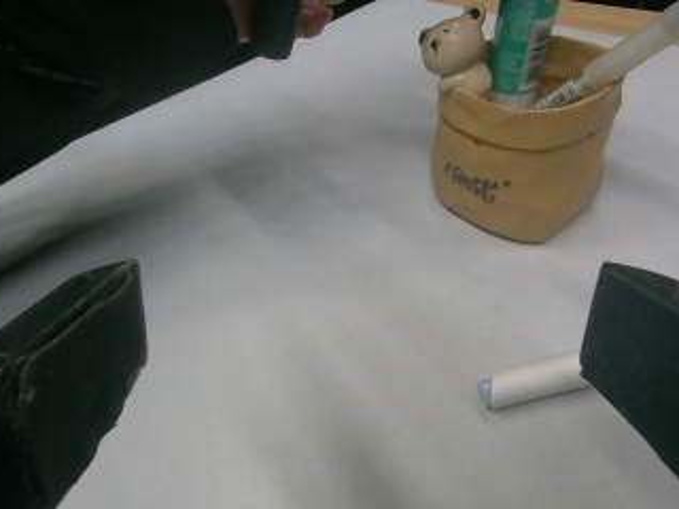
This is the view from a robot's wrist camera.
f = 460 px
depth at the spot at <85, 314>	7 cm
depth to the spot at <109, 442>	20 cm
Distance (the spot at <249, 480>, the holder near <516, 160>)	18 cm
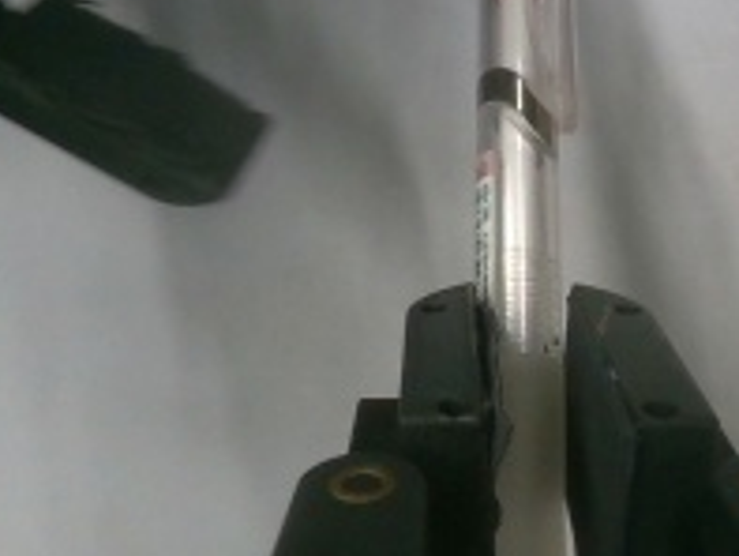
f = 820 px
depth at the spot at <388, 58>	20 cm
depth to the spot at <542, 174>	9 cm
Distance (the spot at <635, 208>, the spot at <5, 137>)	16 cm
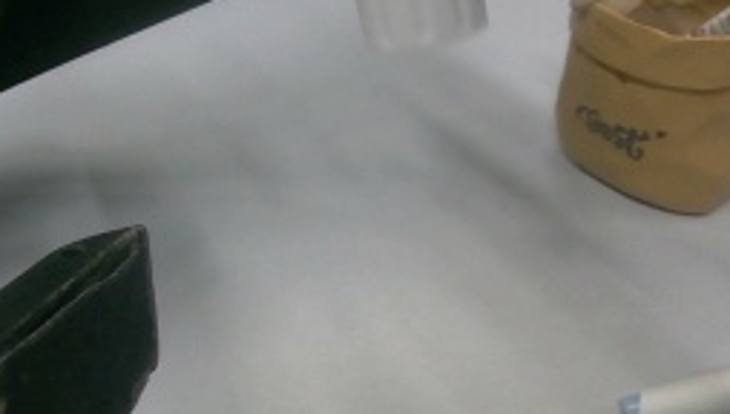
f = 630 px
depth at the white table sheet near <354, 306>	24 cm
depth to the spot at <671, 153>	21 cm
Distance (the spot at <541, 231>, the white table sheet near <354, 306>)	8 cm
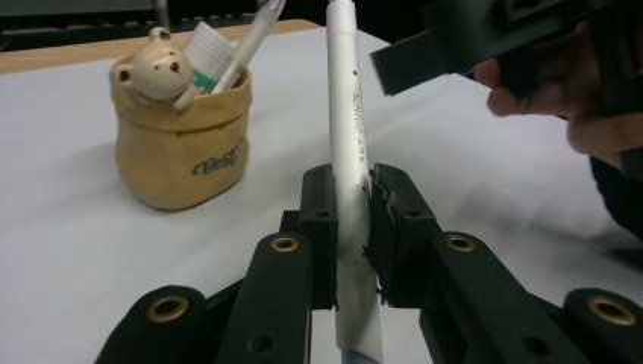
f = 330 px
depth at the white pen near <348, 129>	10 cm
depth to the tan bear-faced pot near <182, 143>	18 cm
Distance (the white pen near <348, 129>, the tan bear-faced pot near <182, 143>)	12 cm
